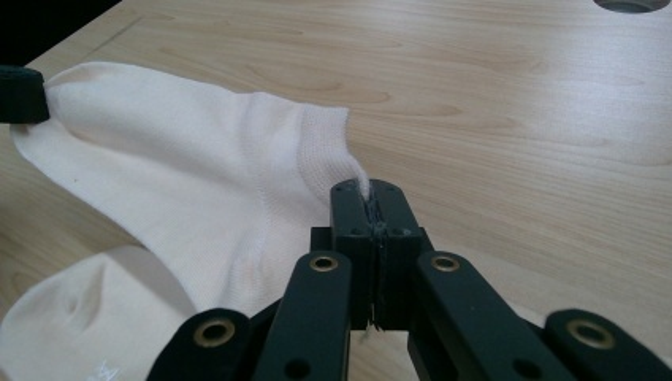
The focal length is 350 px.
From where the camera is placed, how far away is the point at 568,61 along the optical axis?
0.235 m

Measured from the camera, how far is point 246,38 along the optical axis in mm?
335

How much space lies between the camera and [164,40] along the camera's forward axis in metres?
0.365

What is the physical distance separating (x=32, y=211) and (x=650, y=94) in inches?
16.37

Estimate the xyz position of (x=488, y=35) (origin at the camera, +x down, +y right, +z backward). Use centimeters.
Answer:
(-12.2, 12.1, -26.7)

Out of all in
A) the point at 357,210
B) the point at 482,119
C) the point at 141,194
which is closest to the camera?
the point at 357,210

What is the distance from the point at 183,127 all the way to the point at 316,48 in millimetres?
196

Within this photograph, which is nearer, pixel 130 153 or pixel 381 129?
pixel 130 153

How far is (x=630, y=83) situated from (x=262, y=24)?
306mm

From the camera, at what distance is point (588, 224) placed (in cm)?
16.7

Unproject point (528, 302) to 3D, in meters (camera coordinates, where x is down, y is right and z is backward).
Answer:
(0.049, 0.086, -0.152)

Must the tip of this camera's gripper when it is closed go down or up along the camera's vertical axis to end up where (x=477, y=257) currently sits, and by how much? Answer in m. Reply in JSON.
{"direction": "down", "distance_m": 0.024}

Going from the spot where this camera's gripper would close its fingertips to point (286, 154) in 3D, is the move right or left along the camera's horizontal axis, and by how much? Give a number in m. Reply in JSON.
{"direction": "left", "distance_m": 0.026}

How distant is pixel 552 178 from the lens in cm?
18.5

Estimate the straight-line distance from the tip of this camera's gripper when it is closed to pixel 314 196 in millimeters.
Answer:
17

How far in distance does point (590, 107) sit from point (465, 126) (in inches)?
2.94

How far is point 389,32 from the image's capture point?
294mm

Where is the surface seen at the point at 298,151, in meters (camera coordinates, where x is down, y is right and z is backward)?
(-0.014, -0.013, -0.122)

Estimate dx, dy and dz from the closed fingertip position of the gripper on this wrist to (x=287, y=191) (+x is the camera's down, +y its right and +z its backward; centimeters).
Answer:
(-0.8, -2.5, -0.8)

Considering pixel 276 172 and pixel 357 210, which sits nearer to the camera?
pixel 357 210

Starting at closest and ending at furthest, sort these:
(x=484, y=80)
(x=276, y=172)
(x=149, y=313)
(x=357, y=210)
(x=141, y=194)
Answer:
1. (x=357, y=210)
2. (x=276, y=172)
3. (x=141, y=194)
4. (x=149, y=313)
5. (x=484, y=80)

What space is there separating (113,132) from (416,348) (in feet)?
0.495

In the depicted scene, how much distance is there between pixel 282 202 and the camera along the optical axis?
12.2 cm

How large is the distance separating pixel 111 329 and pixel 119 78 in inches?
4.88

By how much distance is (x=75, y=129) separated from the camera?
0.160 m

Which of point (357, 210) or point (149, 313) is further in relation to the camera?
point (149, 313)

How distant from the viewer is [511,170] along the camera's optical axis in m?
0.193
